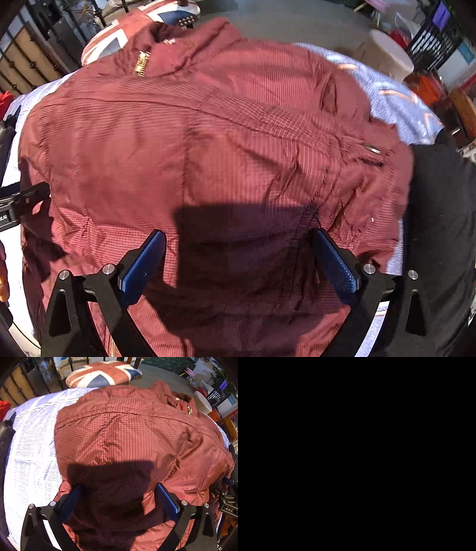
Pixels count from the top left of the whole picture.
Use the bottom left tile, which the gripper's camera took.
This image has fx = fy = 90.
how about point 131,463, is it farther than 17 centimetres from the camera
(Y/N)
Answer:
N
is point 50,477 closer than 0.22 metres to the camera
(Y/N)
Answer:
Y
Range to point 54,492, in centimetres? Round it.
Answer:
13 centimetres
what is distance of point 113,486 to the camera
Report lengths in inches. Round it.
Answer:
4 inches
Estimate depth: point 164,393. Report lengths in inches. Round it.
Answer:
7 inches
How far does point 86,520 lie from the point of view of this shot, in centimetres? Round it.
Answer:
9 centimetres
